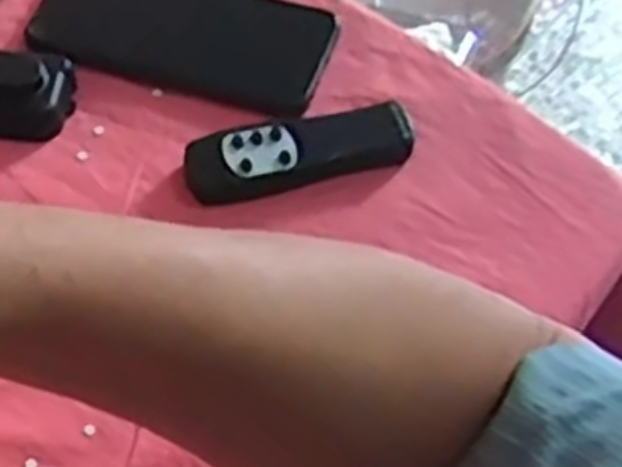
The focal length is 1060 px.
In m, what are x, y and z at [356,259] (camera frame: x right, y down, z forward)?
(0.014, 0.009, 0.377)

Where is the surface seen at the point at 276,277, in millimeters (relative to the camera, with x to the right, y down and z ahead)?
(-11, 14, 343)

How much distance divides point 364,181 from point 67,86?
16.4 cm

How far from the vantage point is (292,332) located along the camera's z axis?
337mm

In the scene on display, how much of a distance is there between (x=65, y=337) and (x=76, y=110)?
0.316 metres

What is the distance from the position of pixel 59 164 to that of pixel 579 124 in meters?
1.374

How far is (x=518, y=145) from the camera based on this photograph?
587 millimetres

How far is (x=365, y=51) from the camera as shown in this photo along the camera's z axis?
0.623 meters

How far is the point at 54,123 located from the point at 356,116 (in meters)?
0.157

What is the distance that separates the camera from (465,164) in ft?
1.906

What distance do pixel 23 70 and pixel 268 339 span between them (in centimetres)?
29.3

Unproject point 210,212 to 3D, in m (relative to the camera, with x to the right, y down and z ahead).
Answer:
(-0.051, -0.011, 0.534)

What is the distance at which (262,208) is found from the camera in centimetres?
54.0

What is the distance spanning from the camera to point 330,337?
0.349 meters

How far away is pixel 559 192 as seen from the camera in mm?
582

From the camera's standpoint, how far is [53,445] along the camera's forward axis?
1.498 feet

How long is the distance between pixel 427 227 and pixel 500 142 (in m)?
0.065

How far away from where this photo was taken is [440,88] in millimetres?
606
